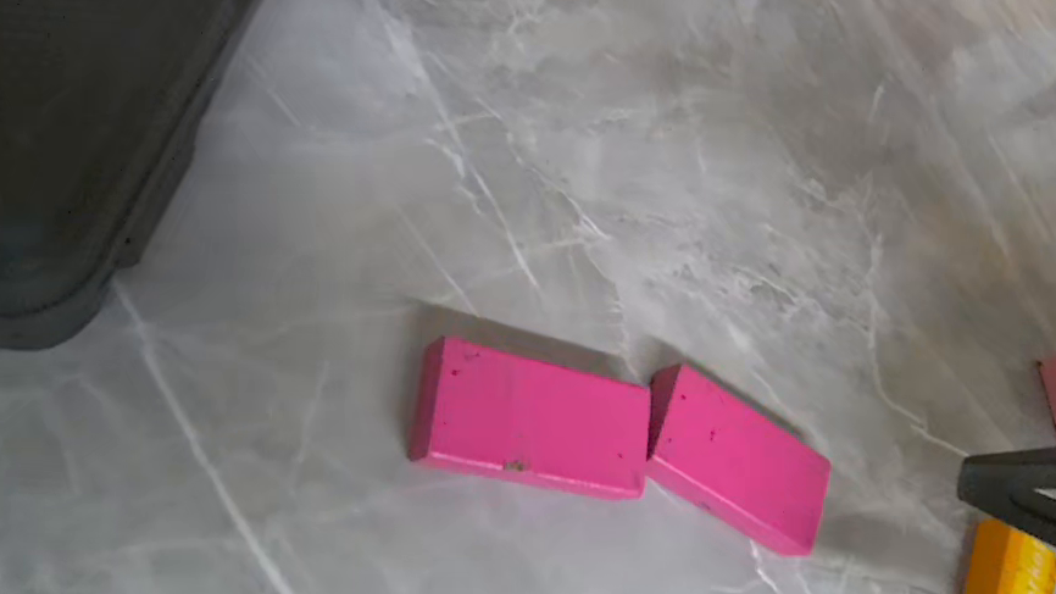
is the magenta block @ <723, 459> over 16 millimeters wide Yes.
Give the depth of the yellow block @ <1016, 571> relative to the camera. 28.1 centimeters.
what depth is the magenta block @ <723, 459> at 23.1 centimeters.
